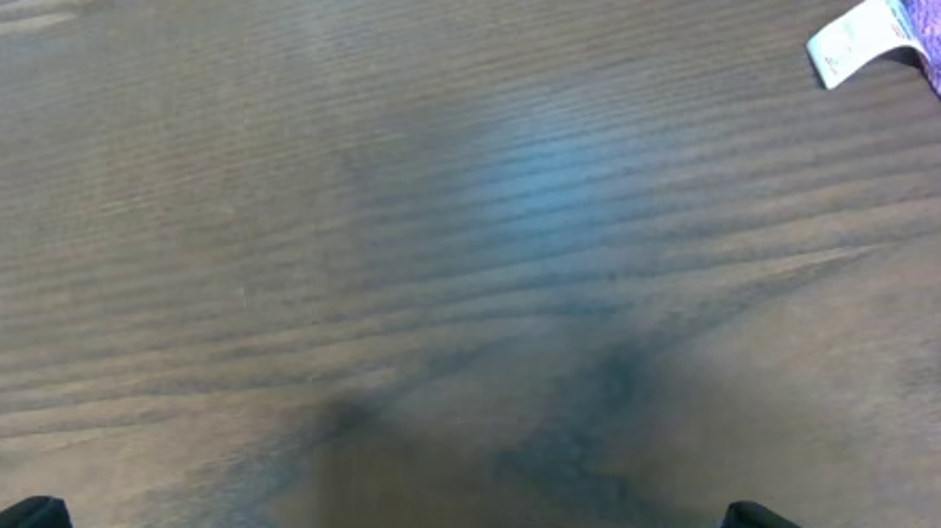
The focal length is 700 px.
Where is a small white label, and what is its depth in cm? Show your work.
Position in the image: (873, 30)
Opposite edges: (812, 56), (909, 23)
Size in the image = √((909 − 812)² + (56 − 23)²) = 102 px
Actual size ≈ 2.9 cm
Depth = focal length × actual size ÷ size in the image = 700 × 2.9 ÷ 102 = 19.9 cm
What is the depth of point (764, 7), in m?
0.223
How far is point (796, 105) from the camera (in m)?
0.205
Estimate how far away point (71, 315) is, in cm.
21.8
